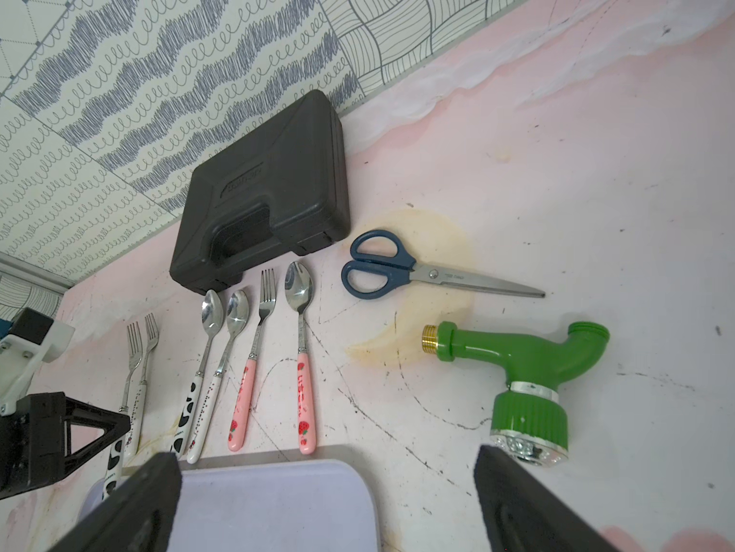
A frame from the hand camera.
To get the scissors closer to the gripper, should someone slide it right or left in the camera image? left
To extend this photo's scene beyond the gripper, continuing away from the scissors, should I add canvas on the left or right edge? left
